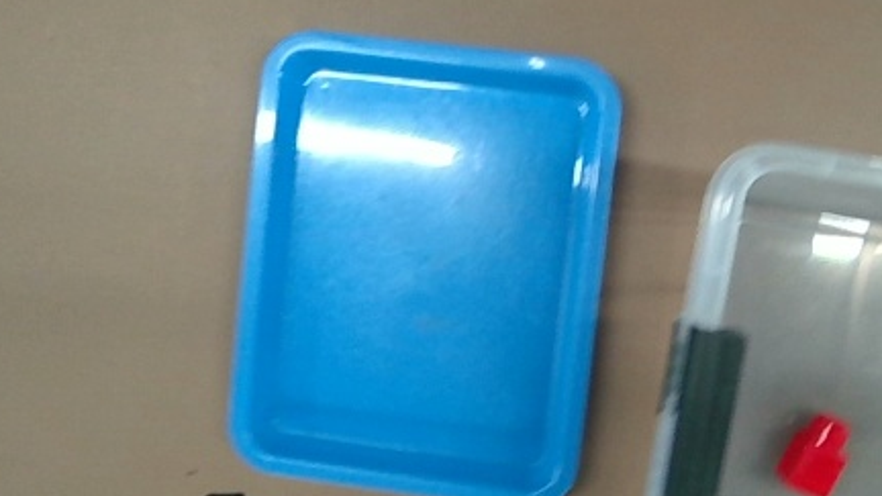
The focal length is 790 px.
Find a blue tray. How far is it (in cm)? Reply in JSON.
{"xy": [431, 194], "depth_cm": 60.5}
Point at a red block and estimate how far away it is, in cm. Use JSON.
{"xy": [813, 462], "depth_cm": 56.2}
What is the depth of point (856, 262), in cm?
59.1
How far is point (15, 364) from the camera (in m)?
0.633
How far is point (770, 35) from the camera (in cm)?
58.6
